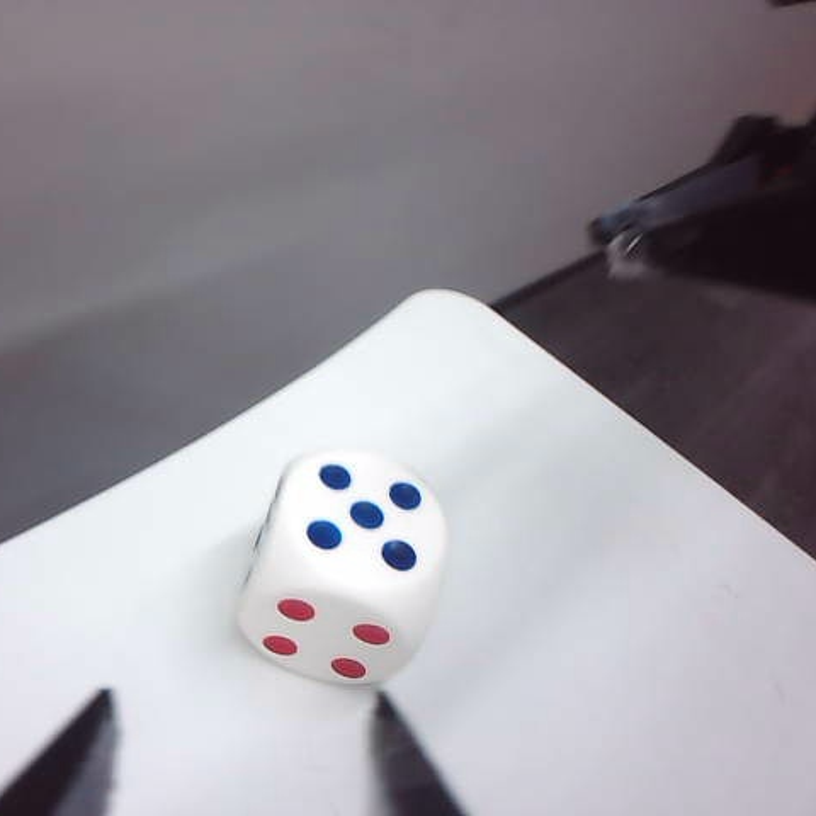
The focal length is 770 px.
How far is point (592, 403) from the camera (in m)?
0.587
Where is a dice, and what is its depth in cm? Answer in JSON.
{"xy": [349, 551], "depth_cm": 32.4}
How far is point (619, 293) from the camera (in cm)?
211.0
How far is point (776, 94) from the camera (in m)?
2.337
